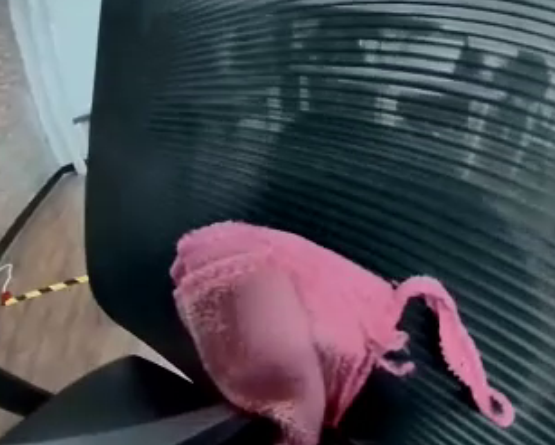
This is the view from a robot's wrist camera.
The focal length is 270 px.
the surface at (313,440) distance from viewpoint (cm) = 8
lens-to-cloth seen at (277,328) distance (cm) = 9
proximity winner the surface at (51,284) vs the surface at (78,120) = surface at (78,120)
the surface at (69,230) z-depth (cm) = 164
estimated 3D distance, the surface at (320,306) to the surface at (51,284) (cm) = 167
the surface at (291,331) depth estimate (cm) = 9
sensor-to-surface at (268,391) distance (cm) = 9
